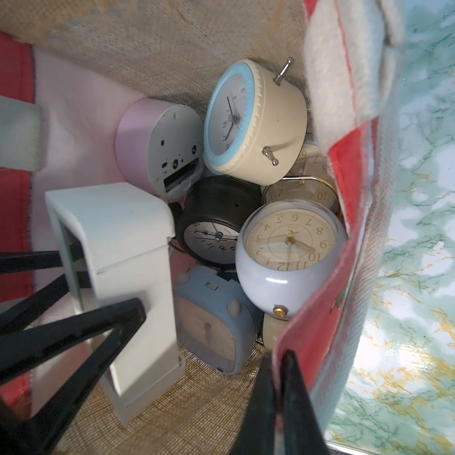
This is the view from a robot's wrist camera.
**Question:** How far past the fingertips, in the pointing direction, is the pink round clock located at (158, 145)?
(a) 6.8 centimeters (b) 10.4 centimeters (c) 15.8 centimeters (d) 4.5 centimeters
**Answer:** (c)

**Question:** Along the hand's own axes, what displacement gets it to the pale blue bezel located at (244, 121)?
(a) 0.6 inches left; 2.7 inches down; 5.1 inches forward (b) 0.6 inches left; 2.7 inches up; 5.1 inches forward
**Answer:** (b)

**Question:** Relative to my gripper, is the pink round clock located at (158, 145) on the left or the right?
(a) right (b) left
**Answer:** (b)

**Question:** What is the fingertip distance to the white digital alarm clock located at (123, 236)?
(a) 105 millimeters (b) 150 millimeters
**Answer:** (a)

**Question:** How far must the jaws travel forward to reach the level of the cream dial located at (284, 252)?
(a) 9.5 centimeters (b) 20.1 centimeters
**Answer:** (a)

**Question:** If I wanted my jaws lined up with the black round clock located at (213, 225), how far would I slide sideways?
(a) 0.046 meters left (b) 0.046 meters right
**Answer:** (a)

